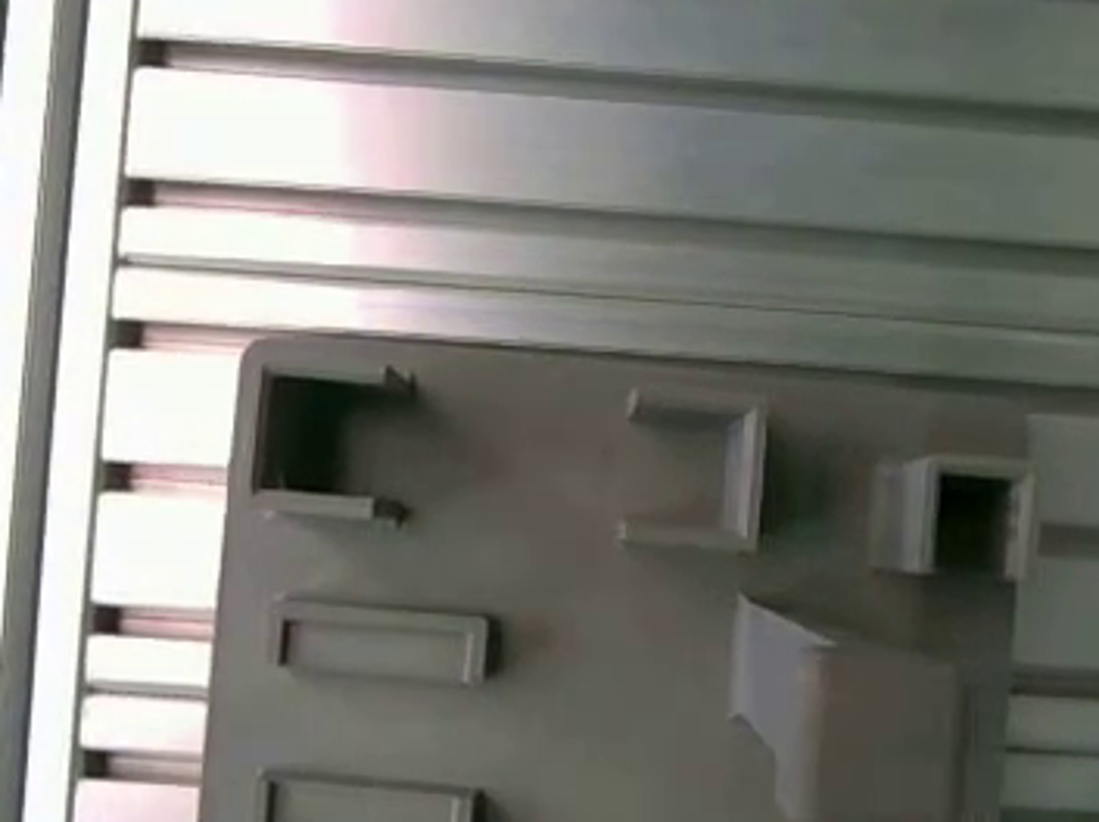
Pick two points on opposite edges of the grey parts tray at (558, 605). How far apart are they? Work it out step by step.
Actual size ≈ 21.7 cm
Opposite edges: (214, 691), (998, 759)
Apparent size = √((998 − 214)² + (759 − 691)²) = 787 px
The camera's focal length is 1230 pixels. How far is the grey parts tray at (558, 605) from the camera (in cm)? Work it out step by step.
Depth = focal length × actual size / apparent size = 1230 × 21.7 / 787 = 33.9 cm
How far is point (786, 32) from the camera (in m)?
0.351
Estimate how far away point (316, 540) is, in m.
0.337
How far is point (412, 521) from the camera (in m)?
0.338
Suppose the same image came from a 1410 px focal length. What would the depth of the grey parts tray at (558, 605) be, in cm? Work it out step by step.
Depth = focal length × actual size / apparent size = 1410 × 21.7 / 787 = 38.9 cm
